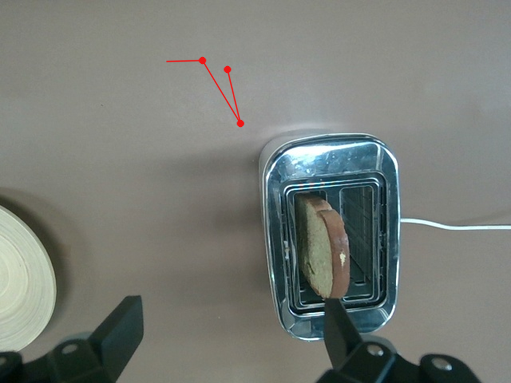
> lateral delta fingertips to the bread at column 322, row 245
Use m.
right by 0.079
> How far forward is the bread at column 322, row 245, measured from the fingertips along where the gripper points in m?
0.151
